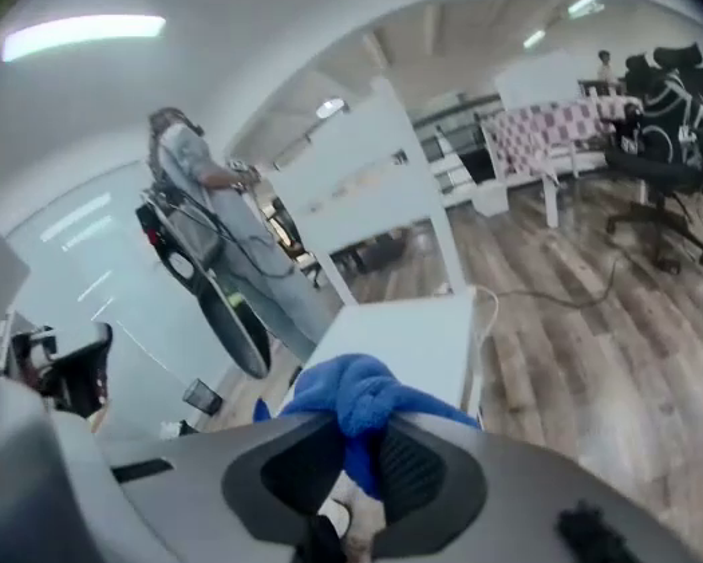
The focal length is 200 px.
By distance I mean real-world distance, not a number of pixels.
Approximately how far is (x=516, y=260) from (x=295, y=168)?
3.946 feet

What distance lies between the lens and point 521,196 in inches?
60.33

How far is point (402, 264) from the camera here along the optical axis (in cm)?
162.3

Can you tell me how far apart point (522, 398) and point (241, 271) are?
1123 mm

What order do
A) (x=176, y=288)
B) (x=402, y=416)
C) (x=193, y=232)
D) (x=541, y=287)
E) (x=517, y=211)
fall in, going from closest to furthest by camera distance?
(x=402, y=416)
(x=193, y=232)
(x=541, y=287)
(x=517, y=211)
(x=176, y=288)

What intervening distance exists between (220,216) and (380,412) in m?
0.850

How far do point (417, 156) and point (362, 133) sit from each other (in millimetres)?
109

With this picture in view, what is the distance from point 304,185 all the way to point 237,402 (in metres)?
1.595

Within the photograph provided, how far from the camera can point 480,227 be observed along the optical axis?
147.6 cm

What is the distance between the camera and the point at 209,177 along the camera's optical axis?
64.1 centimetres

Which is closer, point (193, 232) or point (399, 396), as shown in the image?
point (399, 396)

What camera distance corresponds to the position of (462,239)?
1.465 meters

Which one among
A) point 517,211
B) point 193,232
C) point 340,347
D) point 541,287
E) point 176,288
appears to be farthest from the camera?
point 176,288

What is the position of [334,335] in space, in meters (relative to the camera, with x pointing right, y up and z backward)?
(-0.050, -0.151, -0.548)

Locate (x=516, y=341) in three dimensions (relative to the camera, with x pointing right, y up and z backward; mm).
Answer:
(644, -220, -626)

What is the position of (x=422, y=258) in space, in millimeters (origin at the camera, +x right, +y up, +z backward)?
(557, 192, -1540)

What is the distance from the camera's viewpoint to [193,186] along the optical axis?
620 mm

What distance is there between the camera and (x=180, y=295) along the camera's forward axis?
1657 mm

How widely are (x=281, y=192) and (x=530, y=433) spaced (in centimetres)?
98.7

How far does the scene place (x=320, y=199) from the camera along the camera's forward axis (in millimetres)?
460

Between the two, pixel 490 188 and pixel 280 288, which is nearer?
pixel 280 288

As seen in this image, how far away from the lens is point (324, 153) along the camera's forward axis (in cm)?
38.8

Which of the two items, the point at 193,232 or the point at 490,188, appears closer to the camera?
the point at 193,232
